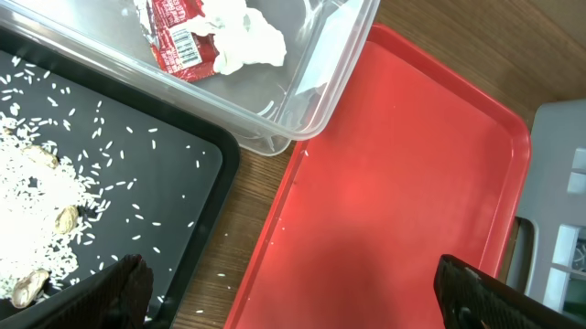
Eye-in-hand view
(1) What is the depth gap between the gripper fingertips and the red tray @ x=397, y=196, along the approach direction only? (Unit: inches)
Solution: 8.3 inches
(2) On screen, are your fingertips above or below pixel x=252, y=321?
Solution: above
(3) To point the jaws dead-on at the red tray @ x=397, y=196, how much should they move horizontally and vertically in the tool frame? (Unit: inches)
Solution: 4.6 inches right, then 4.1 inches down
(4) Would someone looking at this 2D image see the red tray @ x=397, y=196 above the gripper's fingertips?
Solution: yes
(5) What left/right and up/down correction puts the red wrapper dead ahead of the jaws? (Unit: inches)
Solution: 3.5 inches left, then 1.9 inches up
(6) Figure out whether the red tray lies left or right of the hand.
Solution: right
